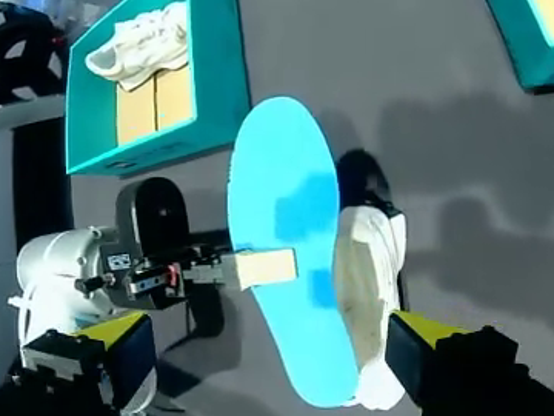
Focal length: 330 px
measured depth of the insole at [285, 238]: 23 centimetres
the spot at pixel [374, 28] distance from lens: 41 centimetres
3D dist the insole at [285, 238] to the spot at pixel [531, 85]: 37 centimetres
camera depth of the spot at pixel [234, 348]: 55 centimetres
